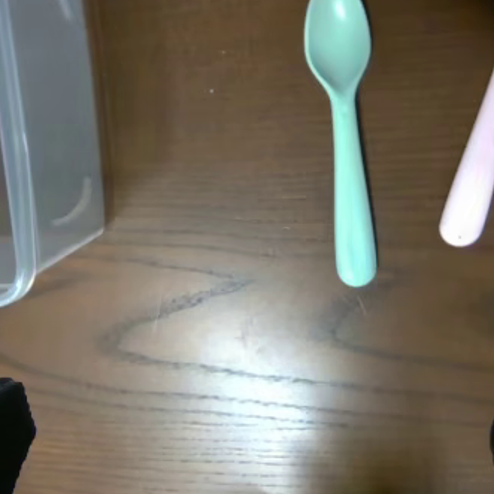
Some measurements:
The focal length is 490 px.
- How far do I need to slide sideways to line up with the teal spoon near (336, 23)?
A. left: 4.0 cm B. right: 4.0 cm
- B. right: 4.0 cm
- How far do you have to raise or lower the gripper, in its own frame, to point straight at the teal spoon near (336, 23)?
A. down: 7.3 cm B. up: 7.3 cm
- B. up: 7.3 cm
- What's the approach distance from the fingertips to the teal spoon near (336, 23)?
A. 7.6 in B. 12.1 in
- A. 7.6 in
